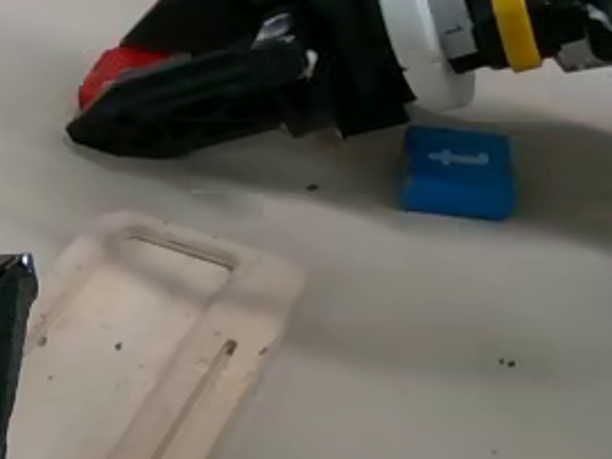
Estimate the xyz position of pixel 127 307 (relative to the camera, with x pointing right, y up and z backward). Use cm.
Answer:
(-4.3, -1.9, -21.4)

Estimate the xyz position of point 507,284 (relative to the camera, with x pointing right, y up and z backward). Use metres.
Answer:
(0.051, -0.014, -0.229)

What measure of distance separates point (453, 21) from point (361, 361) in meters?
0.089

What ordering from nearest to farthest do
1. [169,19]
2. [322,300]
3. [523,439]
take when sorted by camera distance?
[523,439]
[322,300]
[169,19]

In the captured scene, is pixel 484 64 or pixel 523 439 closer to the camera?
pixel 523 439

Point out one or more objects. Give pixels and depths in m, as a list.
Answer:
- blue tile (455, 174): 0.250 m

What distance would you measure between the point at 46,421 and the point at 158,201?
0.080 m

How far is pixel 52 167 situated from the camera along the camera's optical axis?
257 mm

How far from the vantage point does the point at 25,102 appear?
28.1 centimetres

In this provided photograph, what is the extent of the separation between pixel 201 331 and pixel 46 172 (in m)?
0.080

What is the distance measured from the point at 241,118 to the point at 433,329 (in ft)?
0.261

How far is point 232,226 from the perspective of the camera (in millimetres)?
241

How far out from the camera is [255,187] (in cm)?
25.4

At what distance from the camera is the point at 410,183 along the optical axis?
24.8 centimetres

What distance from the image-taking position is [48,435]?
0.603 feet

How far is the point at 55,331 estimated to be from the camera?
20.6 centimetres

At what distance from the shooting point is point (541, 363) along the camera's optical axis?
20.9 cm

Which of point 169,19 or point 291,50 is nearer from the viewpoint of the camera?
point 291,50
